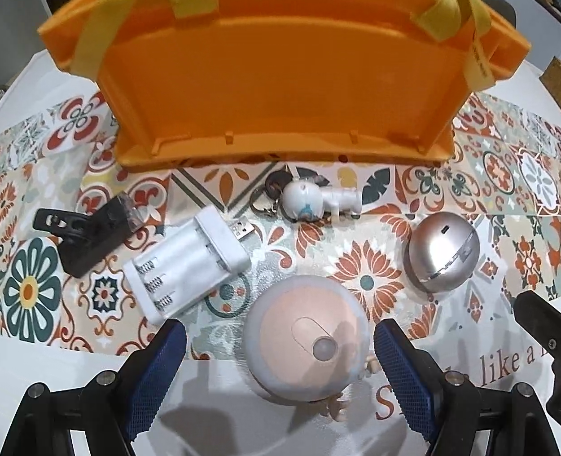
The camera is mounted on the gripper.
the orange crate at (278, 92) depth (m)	0.16
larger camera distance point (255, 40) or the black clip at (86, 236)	black clip at (86, 236)
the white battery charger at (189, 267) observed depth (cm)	17
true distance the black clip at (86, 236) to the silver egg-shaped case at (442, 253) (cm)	23
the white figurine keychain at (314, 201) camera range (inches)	7
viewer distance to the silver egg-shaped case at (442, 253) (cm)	16
